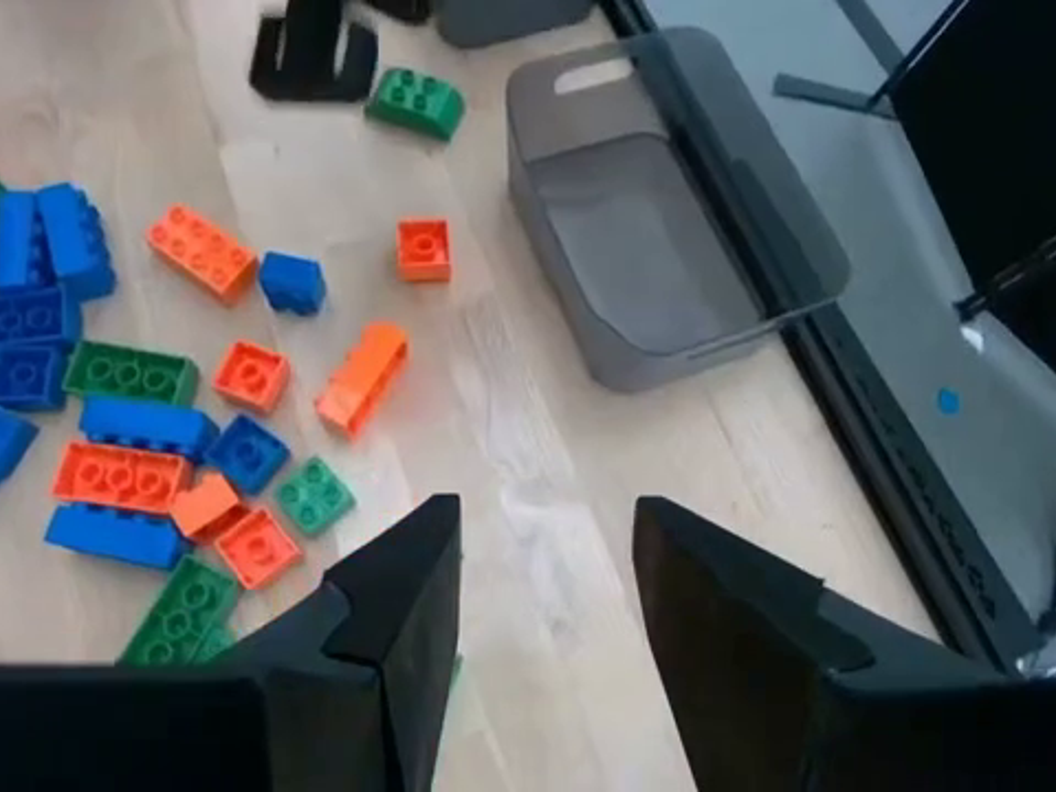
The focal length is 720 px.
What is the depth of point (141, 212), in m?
0.457
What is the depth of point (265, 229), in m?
0.459
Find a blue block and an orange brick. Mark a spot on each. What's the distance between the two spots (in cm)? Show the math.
Blue block: at (80, 256), depth ≈ 41.0 cm
Orange brick: at (188, 240), depth ≈ 43.0 cm
Gap in the image plane ≈ 5.6 cm
Depth gap = 43.0 - 41.0 = 2.0 cm
Total distance = √(gap in the image plane² + depth gap²) = √(5.6² + 2.0²) = 5.9 cm
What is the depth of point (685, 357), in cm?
37.9
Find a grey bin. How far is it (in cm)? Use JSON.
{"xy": [691, 256], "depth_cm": 47.3}
